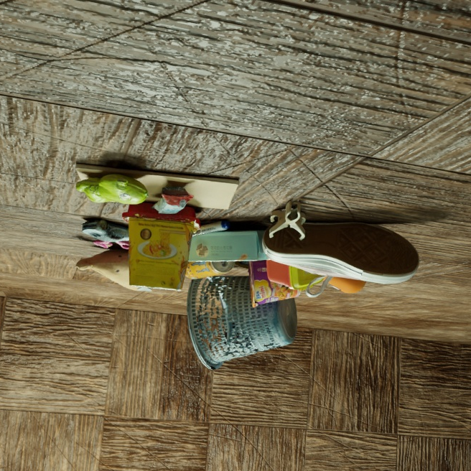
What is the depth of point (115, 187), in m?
0.830
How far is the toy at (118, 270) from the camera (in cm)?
143.7
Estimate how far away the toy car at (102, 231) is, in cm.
118.2
